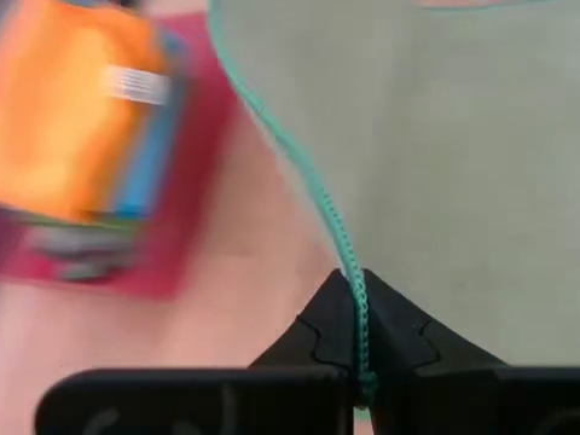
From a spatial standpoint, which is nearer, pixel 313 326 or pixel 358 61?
pixel 313 326

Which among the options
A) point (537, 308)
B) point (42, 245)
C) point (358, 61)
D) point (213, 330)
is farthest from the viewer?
point (358, 61)

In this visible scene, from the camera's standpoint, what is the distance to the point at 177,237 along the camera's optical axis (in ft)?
0.990

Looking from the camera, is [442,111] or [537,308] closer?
[537,308]

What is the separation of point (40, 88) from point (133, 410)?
0.299 metres

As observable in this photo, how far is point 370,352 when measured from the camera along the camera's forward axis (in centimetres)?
8.4

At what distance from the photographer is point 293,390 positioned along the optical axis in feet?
0.115

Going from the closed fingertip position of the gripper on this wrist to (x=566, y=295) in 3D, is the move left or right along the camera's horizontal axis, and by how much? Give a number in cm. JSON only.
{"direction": "right", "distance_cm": 15.2}

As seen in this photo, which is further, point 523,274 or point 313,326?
point 523,274

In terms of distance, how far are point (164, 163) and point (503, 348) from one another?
256 millimetres

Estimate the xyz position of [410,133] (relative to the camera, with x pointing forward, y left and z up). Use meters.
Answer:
(0.312, -0.098, 0.068)

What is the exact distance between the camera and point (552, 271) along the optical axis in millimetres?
235

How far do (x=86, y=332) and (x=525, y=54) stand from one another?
42.6cm

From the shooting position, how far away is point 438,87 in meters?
0.322

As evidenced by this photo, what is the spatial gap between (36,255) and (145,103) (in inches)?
7.96

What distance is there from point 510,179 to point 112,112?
0.277 meters

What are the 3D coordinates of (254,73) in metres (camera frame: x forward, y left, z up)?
(0.393, 0.035, 0.144)

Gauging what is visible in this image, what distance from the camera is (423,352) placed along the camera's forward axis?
61 millimetres

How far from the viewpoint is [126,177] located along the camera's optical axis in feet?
0.892

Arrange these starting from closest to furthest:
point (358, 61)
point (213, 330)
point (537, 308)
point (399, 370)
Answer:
point (399, 370)
point (537, 308)
point (213, 330)
point (358, 61)

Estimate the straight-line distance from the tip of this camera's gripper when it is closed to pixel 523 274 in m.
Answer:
0.187

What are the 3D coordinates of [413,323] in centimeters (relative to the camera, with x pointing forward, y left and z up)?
(7.1, -2.3, -2.0)

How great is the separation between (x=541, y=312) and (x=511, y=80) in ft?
0.615

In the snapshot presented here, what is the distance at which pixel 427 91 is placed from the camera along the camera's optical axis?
32.4 cm

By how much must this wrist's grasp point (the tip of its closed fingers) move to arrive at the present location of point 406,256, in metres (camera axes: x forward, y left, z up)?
(0.161, -0.064, -0.007)

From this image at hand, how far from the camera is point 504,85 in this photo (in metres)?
0.303

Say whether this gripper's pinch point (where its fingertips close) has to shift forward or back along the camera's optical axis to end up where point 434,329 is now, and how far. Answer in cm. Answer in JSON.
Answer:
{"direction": "back", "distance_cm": 4.0}
